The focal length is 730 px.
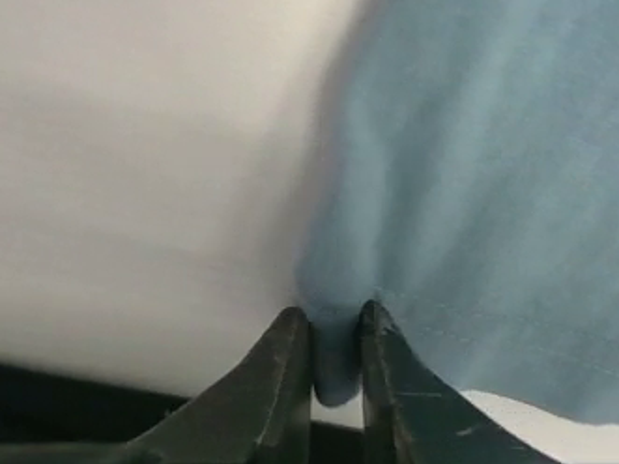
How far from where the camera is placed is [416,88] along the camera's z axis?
0.379 ft

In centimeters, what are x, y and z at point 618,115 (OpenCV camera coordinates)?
(5.1, -2.0, 12.0)

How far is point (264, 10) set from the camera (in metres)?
0.11

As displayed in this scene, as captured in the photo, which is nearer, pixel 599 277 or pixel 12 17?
pixel 12 17

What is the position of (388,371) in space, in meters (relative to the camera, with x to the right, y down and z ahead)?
(0.011, 0.020, 0.106)

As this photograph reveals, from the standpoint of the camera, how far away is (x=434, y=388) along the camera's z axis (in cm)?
9.9

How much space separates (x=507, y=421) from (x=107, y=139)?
0.366 feet

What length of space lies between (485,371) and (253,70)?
84 millimetres

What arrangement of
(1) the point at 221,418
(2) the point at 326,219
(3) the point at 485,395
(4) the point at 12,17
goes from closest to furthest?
(1) the point at 221,418, (4) the point at 12,17, (2) the point at 326,219, (3) the point at 485,395

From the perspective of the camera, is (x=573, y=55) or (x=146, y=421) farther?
(x=146, y=421)

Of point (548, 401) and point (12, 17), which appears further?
point (548, 401)

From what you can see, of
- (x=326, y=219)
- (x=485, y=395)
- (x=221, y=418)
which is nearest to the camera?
(x=221, y=418)

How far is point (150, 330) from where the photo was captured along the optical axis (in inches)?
5.93

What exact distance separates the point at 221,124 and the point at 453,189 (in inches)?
1.64

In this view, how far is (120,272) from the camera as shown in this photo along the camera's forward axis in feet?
0.46

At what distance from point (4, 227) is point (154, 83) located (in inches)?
1.64

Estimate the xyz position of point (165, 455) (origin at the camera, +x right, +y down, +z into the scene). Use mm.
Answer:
(-15, 23, 76)

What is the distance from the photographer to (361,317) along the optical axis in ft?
0.45

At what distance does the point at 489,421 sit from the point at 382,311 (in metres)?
0.05

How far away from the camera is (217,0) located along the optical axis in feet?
0.35

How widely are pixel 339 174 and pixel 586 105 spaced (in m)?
0.04

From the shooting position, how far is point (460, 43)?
111 mm

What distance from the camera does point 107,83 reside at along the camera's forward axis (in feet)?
0.38
